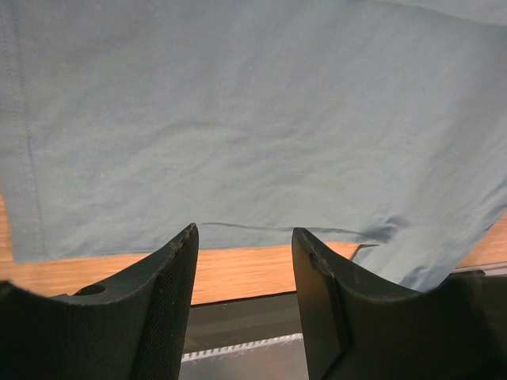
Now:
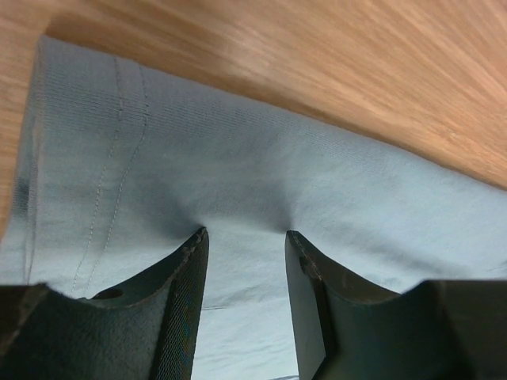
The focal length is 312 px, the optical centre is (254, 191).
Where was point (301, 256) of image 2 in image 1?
on the gripper
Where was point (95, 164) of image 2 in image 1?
out of view
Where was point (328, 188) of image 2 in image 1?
out of view
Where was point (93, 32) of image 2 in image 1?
out of view
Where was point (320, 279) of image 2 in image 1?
on the gripper
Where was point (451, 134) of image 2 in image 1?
out of view
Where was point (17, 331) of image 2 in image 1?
on the gripper
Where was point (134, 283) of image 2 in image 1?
on the gripper
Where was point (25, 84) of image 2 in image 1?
out of view
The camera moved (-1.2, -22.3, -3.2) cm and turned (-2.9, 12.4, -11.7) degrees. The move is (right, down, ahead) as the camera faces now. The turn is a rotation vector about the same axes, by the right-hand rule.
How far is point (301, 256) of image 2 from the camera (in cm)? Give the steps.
Same point in image 1: it moves with the camera, so can't triangulate
Estimated depth ~ 10.1 cm
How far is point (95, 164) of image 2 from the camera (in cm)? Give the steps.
Same point in image 1: out of view, so can't triangulate
Estimated depth ~ 10.3 cm
